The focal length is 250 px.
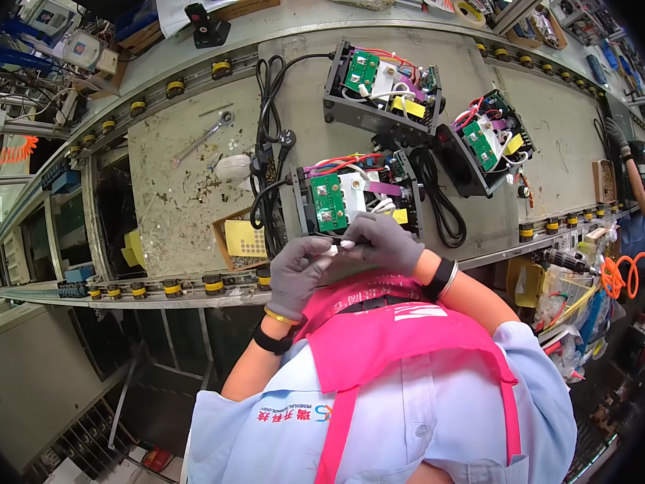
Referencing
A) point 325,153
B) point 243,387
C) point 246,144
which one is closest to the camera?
point 243,387

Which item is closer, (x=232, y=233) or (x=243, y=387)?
(x=243, y=387)

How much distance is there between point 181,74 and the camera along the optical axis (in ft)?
1.576

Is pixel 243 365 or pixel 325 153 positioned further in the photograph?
pixel 325 153

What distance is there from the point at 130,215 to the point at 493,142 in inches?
46.06

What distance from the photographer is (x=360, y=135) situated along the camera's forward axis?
0.513 m

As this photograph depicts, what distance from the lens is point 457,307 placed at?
0.308 metres

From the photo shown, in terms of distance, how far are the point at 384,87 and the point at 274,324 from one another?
442 mm

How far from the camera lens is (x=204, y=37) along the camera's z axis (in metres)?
0.402

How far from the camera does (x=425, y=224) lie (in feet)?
1.655

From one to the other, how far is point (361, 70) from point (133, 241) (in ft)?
3.100

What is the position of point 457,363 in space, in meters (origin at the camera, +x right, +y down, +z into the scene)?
(0.134, 0.119, 0.196)

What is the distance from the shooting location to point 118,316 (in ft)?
3.571

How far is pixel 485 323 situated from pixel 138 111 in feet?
3.073

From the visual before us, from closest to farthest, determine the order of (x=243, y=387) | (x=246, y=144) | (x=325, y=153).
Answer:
(x=243, y=387), (x=325, y=153), (x=246, y=144)

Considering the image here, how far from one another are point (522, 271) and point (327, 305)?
0.723 m

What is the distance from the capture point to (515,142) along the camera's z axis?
14.82 inches

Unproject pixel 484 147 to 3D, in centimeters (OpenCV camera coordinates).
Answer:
(31.7, -18.0, 38.1)

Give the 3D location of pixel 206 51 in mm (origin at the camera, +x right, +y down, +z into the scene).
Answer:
(-290, -488, 442)

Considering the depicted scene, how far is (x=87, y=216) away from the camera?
2.044ft

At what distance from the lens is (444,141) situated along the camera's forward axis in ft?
1.339

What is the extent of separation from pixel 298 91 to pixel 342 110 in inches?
4.42

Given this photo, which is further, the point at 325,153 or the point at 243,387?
the point at 325,153
